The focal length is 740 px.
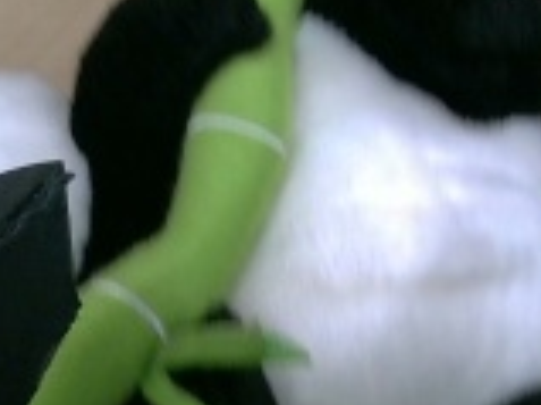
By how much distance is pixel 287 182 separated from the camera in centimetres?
14.4

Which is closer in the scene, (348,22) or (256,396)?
(256,396)

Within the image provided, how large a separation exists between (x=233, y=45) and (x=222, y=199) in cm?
3.4

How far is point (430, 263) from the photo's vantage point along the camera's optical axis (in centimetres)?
13.7

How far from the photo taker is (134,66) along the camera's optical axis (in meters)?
0.154

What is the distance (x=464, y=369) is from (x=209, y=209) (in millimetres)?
54

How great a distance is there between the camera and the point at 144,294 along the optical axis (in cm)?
12.5

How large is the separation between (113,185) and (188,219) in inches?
1.19

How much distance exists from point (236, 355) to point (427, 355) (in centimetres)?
3.4

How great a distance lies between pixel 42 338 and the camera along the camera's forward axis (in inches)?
3.36

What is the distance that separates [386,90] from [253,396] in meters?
0.068

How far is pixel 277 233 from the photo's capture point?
0.140 metres

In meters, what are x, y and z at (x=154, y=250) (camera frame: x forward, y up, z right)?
(0.131, -0.008, -0.020)

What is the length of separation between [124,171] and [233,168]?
29 mm

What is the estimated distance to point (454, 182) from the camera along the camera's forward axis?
145 millimetres

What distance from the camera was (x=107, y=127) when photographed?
15.7 cm

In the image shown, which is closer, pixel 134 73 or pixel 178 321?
pixel 178 321

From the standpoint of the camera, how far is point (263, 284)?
0.137 metres

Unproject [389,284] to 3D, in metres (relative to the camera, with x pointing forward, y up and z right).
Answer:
(0.135, -0.015, 0.022)

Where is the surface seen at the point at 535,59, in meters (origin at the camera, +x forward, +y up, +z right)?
(0.145, 0.029, 0.053)

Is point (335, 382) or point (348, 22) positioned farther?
point (348, 22)
